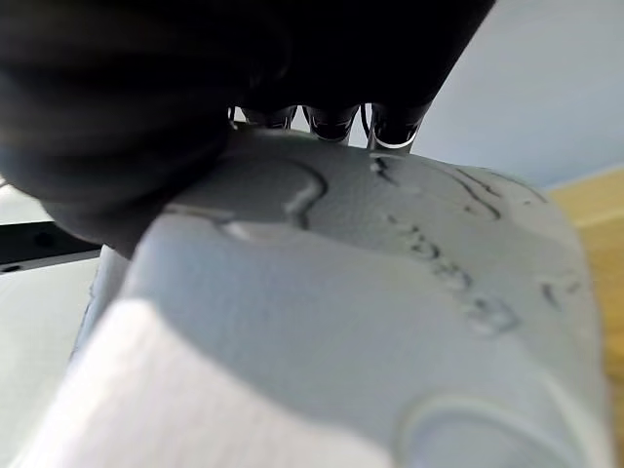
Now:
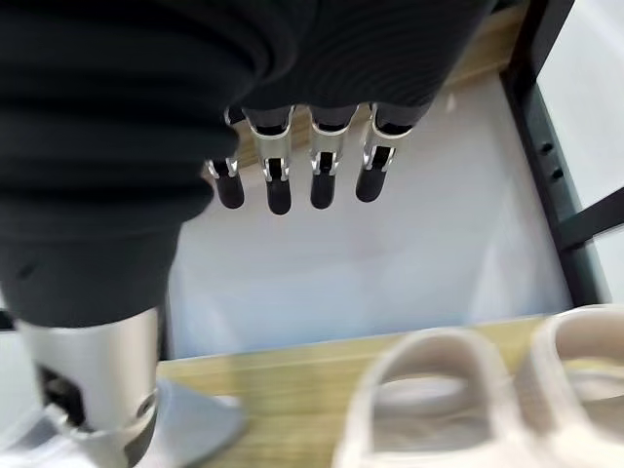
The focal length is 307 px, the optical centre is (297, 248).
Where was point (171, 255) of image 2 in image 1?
on the gripper
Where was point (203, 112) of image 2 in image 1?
on the gripper
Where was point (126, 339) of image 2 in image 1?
moved
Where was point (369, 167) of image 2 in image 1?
moved
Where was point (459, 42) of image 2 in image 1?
on the gripper
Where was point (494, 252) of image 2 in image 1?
out of view
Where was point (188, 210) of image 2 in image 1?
on the gripper
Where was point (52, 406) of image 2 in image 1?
moved
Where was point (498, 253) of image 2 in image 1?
out of view
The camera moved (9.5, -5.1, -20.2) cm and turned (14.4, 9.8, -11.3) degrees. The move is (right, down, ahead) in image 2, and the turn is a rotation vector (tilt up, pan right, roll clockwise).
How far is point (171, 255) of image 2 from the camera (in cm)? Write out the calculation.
Same point in image 1: it moves with the camera, so can't triangulate
Depth by eye ~ 6.9 cm
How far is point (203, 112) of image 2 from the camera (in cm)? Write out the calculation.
Same point in image 1: it moves with the camera, so can't triangulate
Depth by eye ~ 5.4 cm
